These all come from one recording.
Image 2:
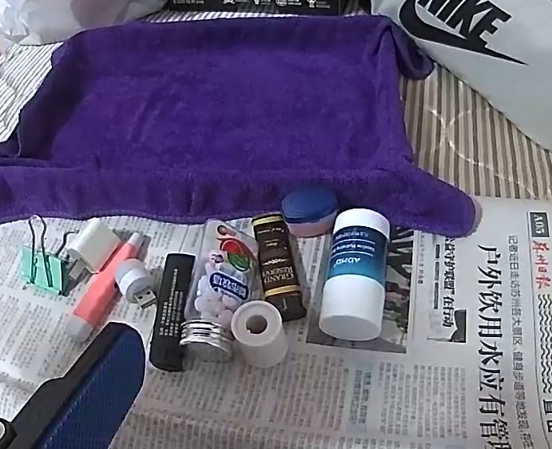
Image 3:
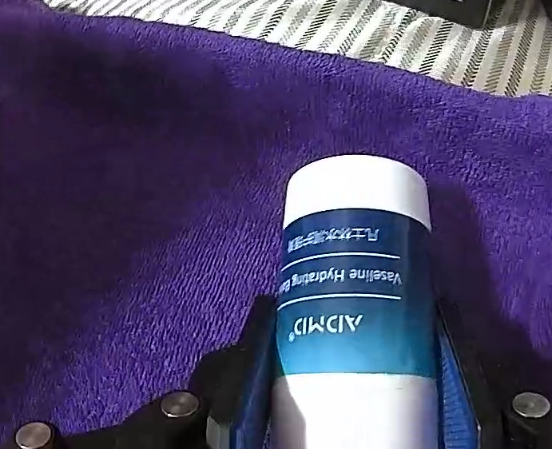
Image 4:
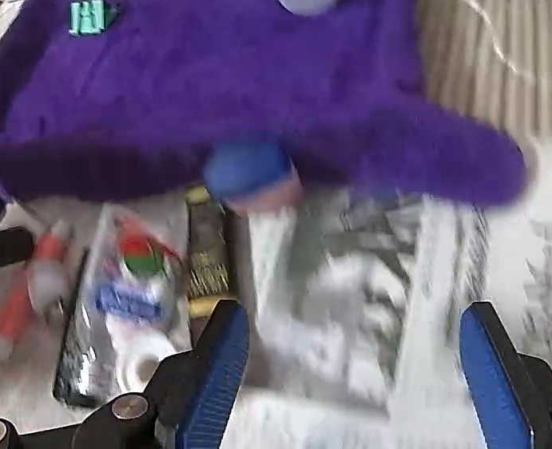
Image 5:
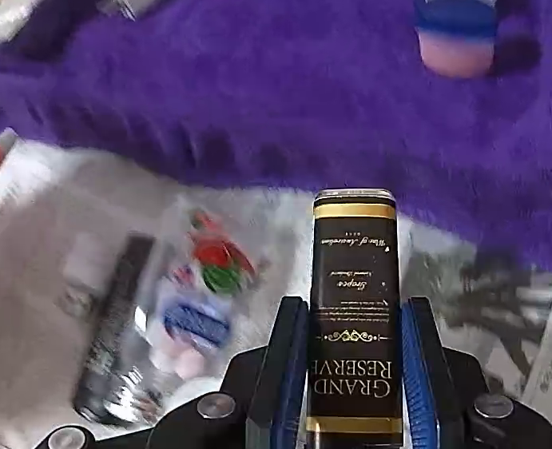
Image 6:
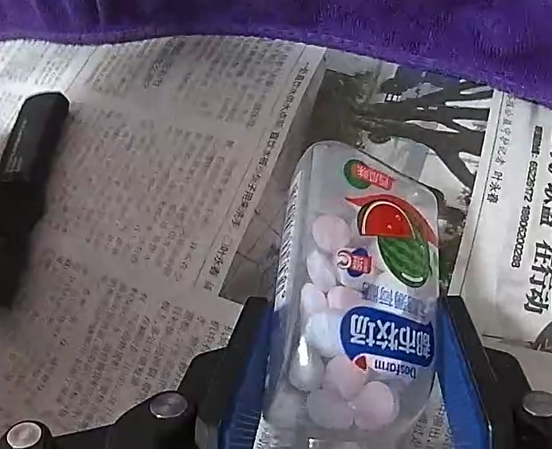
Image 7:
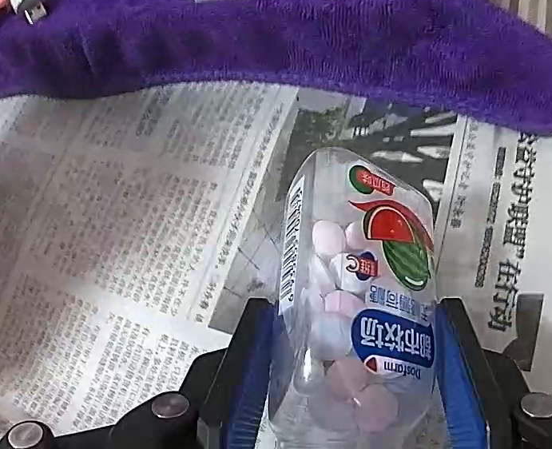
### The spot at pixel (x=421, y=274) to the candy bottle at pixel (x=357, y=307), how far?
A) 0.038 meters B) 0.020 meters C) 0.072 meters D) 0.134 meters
B

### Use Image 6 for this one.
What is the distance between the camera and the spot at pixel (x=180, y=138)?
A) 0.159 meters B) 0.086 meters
A

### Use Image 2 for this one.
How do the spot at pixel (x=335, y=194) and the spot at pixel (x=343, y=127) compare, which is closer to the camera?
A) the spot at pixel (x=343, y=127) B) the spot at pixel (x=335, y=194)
B

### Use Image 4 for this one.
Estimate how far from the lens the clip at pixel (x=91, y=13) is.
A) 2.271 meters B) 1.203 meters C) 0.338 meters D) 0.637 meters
C

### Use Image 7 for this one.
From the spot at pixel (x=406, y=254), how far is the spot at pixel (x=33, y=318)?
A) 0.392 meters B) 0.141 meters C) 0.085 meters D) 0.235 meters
B

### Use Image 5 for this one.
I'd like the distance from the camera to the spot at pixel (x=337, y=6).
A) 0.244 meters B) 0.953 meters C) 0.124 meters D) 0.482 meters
A

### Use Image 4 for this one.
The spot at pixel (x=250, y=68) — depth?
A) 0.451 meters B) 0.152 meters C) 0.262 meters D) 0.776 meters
C

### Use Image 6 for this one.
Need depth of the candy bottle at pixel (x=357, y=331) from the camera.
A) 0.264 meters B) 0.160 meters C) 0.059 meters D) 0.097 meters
D

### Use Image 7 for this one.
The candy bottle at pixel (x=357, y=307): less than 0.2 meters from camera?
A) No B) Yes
B

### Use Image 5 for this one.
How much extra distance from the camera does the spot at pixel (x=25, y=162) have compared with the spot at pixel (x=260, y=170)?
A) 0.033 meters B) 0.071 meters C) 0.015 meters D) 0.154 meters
B

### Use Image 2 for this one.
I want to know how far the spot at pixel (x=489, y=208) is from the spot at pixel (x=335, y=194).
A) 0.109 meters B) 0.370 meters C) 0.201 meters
A

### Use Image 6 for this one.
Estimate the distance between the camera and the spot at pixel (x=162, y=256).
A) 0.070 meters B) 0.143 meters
B

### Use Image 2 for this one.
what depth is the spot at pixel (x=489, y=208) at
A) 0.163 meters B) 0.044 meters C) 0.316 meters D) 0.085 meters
C

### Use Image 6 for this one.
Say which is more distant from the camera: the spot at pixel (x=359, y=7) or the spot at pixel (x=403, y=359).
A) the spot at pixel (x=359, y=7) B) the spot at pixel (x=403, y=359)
A

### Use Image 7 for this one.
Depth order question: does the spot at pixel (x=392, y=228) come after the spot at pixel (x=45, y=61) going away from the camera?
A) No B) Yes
A

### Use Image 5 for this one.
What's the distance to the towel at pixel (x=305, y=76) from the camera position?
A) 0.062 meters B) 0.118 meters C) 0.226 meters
C

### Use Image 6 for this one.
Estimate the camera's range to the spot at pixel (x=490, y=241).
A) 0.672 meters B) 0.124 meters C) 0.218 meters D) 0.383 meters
B

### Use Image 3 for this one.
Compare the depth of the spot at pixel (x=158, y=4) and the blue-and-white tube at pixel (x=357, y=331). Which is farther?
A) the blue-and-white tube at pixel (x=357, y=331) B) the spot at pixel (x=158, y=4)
B

